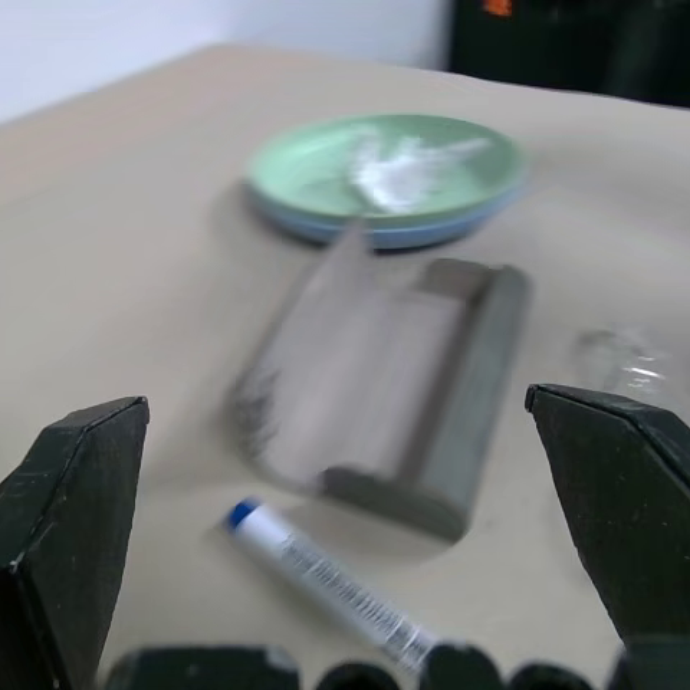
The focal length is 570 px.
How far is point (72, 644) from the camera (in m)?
0.066
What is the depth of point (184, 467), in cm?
22.1
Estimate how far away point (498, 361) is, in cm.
22.1
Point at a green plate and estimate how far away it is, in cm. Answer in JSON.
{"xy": [299, 171], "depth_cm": 38.6}
